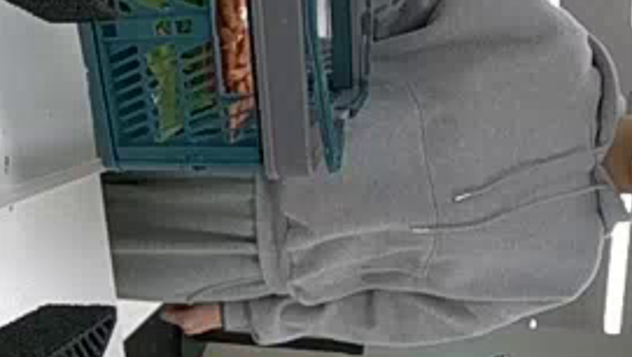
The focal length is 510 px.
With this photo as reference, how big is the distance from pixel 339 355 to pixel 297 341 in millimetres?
368

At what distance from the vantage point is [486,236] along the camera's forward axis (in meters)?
0.658

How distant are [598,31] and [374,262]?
4.625 meters

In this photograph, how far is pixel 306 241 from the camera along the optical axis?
0.650m

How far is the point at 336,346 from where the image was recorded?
7.933 feet

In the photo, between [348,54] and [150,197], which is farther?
[150,197]

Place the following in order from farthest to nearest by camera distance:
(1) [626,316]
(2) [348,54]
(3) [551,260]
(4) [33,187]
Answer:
(1) [626,316], (3) [551,260], (2) [348,54], (4) [33,187]

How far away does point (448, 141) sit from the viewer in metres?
0.629

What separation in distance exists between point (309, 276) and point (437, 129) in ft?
0.846

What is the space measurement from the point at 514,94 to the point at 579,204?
6.99 inches

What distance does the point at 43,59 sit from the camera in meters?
0.505

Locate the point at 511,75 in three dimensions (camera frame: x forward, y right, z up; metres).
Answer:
(0.633, 0.245, 0.129)

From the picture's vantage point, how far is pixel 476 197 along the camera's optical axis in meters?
0.644

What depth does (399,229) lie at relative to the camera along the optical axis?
642 mm

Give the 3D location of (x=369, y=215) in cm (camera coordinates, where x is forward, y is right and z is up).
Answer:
(63.0, 6.6, -4.6)

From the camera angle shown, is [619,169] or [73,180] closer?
[73,180]

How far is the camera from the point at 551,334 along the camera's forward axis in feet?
9.470

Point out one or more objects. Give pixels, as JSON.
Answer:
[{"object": "basket", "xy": [171, 157]}]
